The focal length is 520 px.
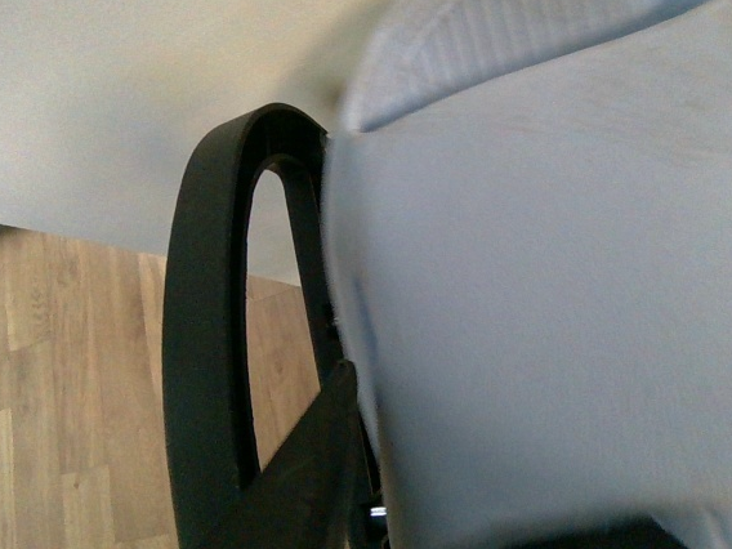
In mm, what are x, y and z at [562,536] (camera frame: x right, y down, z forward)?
(26, 34, 67)

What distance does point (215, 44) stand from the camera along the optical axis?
0.188 metres

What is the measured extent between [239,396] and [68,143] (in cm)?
18.7

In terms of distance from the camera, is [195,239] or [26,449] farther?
[26,449]

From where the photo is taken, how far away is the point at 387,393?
9.8 cm

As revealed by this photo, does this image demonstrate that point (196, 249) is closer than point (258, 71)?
Yes

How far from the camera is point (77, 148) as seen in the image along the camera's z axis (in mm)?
228

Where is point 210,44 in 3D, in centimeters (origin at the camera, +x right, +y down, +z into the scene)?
(-5.7, -8.5, 18.8)

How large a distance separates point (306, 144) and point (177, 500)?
0.102 meters

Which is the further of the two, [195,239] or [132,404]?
[132,404]

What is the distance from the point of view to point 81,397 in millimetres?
873

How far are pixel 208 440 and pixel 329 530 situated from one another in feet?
0.102

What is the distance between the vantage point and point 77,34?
17.0 centimetres

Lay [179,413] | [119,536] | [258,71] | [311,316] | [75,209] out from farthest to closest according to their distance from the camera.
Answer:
[119,536], [75,209], [258,71], [311,316], [179,413]

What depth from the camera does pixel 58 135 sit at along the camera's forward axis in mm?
216

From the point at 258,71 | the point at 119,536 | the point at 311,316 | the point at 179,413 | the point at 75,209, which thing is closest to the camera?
the point at 179,413

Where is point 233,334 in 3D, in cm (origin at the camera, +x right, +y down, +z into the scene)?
(-2.5, 1.1, 9.7)

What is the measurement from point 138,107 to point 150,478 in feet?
2.433

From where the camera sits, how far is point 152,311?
2.759ft

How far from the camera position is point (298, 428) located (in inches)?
2.99

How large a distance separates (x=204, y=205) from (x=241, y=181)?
10mm

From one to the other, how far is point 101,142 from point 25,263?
91.3 centimetres

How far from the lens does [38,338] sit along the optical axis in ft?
3.054
